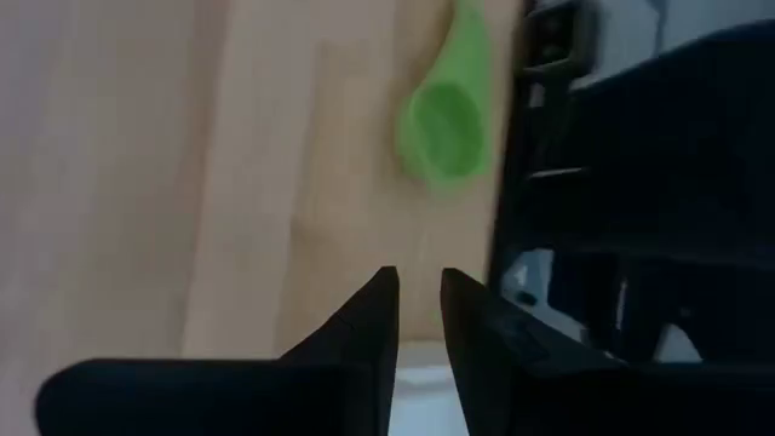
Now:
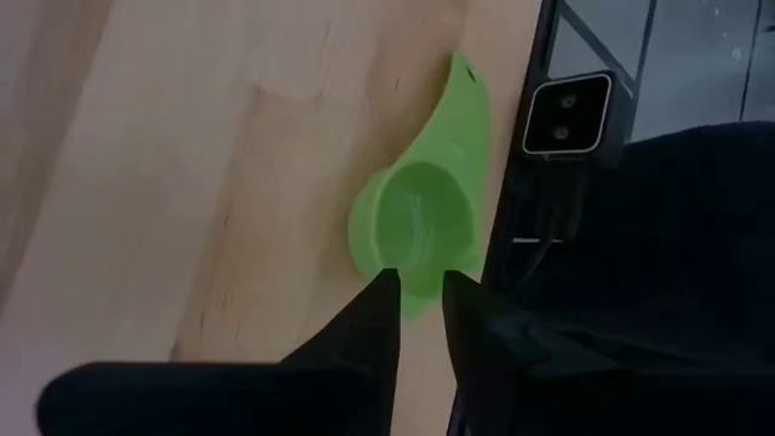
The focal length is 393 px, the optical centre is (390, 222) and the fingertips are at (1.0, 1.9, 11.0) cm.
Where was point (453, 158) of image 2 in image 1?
[463, 76]
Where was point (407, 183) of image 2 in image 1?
[430, 102]
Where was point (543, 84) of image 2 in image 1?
[530, 13]
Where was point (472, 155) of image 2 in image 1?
[478, 73]
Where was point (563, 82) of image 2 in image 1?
[543, 10]
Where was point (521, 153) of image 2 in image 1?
[521, 70]
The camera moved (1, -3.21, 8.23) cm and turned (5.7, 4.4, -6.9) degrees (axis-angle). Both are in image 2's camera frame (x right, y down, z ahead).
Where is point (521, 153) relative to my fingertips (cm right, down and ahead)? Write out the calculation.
In image 1: (521, 70)
Lens distortion: small
With the camera's turn undone = (521, 70) rotated by (-5.7, -4.4, 6.9) degrees = (499, 130)
Shift in y = 130 − 153 = -23 px
Pixels from centre = 130 − 222 = -92 px
Depth = (focal length × move down − pixels from centre × move ahead) ÷ shift = (393 × (-3.21) − (-92) × 8.23) ÷ (-23) = (-1261.53 − (-757.16)) ÷ (-23) = -504.37 ÷ (-23) = 21.9 cm
Right of the camera = (x − centre x) × depth ÷ focal length = (521 − 390) × 21.9 ÷ 393 = 7.3 cm
Down from the camera = (y − centre y) × depth ÷ focal length = (153 − 222) × 21.9 ÷ 393 = -3.8 cm
Offset = (right, down, depth) − fingertips = (7.3, -3.8, 21.9) − (1.0, 1.9, 11.0) = (6.3, -5.7, 10.9) cm
Is that point where the fingertips would close? no
